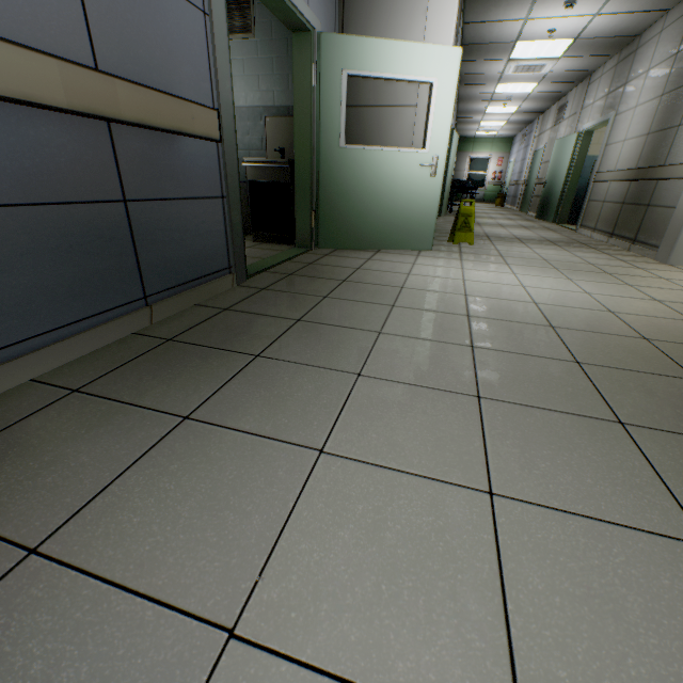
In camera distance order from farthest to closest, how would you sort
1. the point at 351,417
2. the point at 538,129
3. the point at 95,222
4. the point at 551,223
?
1. the point at 538,129
2. the point at 551,223
3. the point at 95,222
4. the point at 351,417

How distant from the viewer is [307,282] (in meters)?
2.85

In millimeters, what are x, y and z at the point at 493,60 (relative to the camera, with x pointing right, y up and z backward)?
(3298, 6099, -7406)

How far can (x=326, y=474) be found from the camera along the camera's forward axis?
988mm

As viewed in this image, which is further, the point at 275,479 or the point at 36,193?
the point at 36,193

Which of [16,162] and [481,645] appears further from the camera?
[16,162]

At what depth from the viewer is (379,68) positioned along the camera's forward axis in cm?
344

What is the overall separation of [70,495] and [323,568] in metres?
0.69

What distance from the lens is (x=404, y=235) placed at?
4.18 meters

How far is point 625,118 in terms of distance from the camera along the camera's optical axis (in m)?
5.97

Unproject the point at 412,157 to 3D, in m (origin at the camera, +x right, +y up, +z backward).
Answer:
(0.80, 2.06, -3.83)

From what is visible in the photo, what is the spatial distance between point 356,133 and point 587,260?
3287 mm

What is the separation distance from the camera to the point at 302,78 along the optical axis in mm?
3445

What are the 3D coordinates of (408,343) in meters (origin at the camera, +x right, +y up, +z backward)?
(0.36, -0.01, -1.83)

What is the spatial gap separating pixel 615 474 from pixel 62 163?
228cm

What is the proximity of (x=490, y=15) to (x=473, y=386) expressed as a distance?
700 centimetres

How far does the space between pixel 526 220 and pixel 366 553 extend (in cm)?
1104

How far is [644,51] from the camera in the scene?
5.71 meters

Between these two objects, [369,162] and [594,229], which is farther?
[594,229]

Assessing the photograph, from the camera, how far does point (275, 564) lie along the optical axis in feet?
2.47

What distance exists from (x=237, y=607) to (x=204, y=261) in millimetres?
2070

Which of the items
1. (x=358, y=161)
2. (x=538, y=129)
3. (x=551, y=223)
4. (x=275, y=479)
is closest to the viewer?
(x=275, y=479)

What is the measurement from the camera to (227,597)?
27.1 inches
